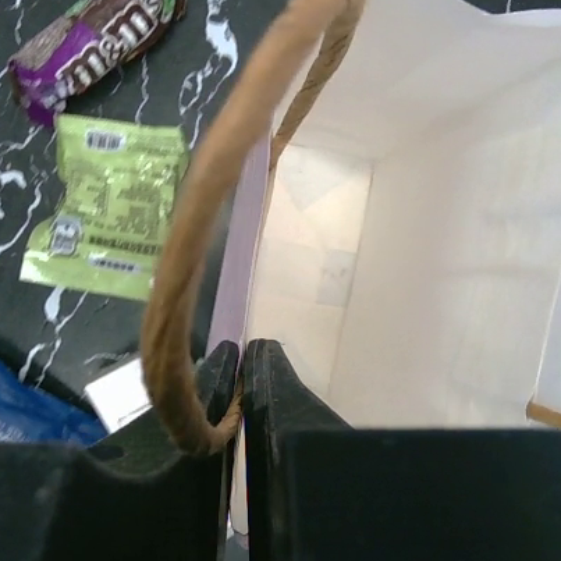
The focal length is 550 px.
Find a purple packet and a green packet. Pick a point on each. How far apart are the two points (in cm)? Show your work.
Purple packet: at (130, 10), depth ≈ 29.1 cm
Green packet: at (121, 170), depth ≈ 31.4 cm
Difference in the image plane ≈ 8.2 cm
Depth difference = 31.4 − 29.1 = 2.3 cm
Total distance = √(difference in the image plane² + depth difference²) = √(8.2² + 2.3²) = 8.5 cm
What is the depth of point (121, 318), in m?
0.338
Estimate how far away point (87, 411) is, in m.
0.339
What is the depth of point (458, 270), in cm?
21.0
